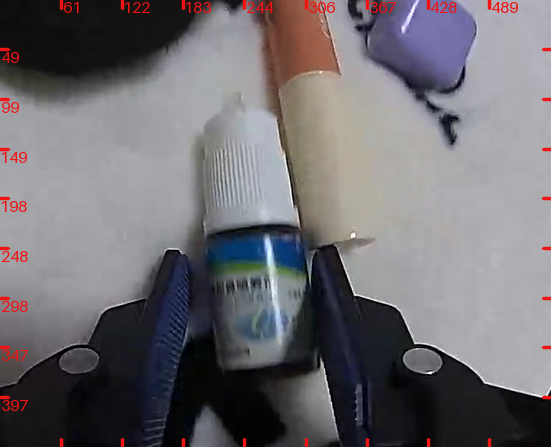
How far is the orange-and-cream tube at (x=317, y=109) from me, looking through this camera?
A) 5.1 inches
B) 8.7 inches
A) 5.1 inches
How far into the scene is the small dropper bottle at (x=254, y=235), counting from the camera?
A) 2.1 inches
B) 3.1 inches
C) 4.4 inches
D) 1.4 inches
C) 4.4 inches
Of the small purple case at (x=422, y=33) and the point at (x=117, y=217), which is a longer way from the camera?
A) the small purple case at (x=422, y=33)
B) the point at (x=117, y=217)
A) the small purple case at (x=422, y=33)
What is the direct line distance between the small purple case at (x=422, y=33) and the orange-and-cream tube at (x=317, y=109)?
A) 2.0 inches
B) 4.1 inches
A) 2.0 inches
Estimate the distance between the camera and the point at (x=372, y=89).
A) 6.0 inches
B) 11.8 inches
A) 6.0 inches
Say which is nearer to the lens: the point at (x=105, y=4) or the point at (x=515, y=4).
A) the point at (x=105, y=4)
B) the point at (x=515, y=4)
A) the point at (x=105, y=4)
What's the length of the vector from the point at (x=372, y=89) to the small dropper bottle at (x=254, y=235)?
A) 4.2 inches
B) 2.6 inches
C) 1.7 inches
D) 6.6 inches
B) 2.6 inches
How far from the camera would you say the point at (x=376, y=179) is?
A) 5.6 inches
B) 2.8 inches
A) 5.6 inches
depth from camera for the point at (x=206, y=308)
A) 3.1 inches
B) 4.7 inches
B) 4.7 inches
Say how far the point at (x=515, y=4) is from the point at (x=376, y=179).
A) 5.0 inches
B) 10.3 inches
A) 5.0 inches
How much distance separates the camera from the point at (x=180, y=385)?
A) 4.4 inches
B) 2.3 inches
A) 4.4 inches
